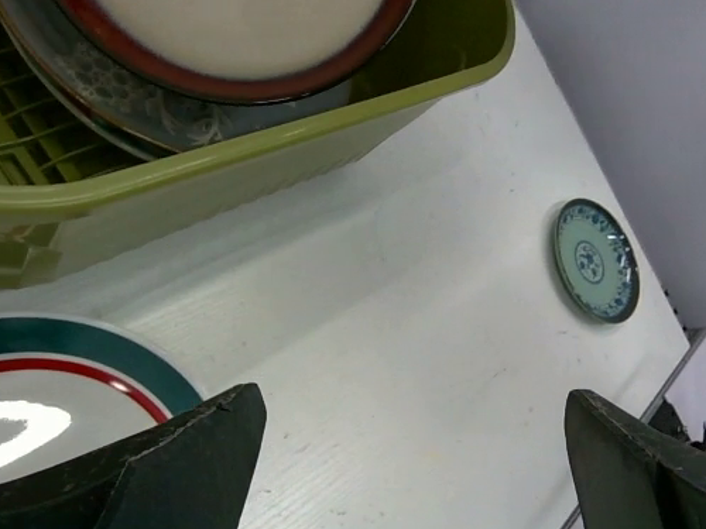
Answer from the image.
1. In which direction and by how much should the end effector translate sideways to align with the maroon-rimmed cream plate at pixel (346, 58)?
Left by 0.047 meters.
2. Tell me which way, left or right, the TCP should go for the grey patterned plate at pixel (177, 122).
Left.
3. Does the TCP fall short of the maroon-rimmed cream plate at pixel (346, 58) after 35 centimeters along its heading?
No.
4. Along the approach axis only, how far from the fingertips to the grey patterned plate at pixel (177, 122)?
Approx. 0.214 meters.
